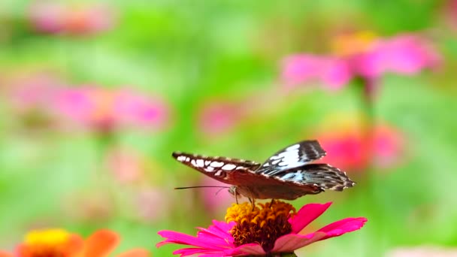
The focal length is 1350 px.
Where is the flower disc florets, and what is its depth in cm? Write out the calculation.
Pixel: (260, 222)
Endpoints: (226, 221), (295, 213)
Size in the image = sqrt((295 - 226)**2 + (221 - 213)**2) = 69 px
True size ~ 2.2 cm
Depth = focal length * true size / size in the image = 1350 * 2.2 / 69 = 43.0 cm
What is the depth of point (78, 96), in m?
0.775
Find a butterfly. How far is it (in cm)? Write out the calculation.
Pixel: (273, 173)
Endpoints: (172, 155), (354, 183)
Size in the image = sqrt((354 - 172)**2 + (183 - 155)**2) = 184 px
True size ~ 5.6 cm
Depth = focal length * true size / size in the image = 1350 * 5.6 / 184 = 41.1 cm
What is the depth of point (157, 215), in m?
0.712
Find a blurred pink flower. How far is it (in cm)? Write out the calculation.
Pixel: (361, 60)
Endpoints: (282, 72), (435, 51)
Size in the image = sqrt((435 - 282)**2 + (72 - 51)**2) = 154 px
True size ~ 7.5 cm
Depth = focal length * true size / size in the image = 1350 * 7.5 / 154 = 65.7 cm
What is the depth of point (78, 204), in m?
0.793
